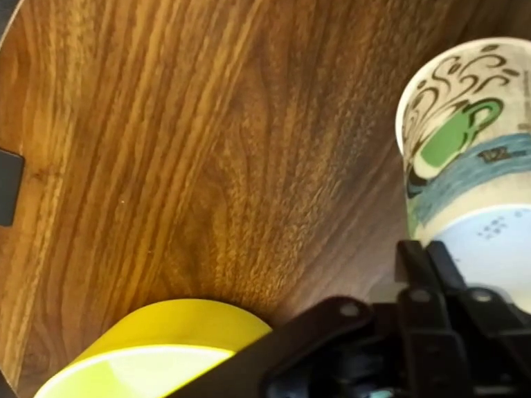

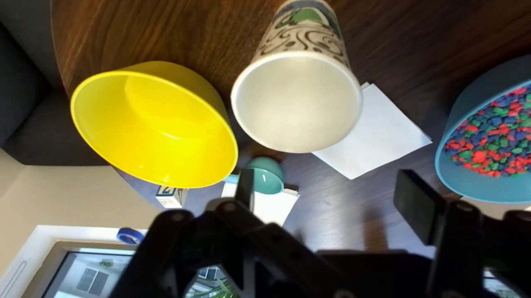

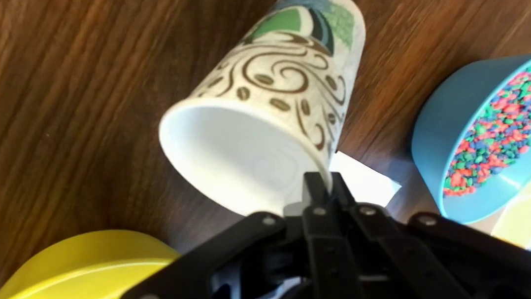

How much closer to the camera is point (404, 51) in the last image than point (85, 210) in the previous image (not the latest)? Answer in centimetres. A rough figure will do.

94

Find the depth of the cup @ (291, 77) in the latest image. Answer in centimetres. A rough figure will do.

16

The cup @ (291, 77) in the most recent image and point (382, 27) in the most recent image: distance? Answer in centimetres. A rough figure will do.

16

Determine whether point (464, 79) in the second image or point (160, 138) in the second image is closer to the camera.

point (464, 79) in the second image

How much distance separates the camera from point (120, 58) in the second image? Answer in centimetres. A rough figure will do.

34

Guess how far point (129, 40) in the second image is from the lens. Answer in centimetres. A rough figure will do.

32

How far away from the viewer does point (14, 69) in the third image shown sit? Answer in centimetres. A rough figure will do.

18

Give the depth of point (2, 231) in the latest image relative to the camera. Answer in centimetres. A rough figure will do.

22

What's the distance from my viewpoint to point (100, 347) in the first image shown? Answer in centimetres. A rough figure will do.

29

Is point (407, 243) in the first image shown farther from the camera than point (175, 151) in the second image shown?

Nope

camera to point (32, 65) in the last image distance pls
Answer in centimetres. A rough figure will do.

19

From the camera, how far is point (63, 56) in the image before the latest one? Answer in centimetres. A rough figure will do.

34

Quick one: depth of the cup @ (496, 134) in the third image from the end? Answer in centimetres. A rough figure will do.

16

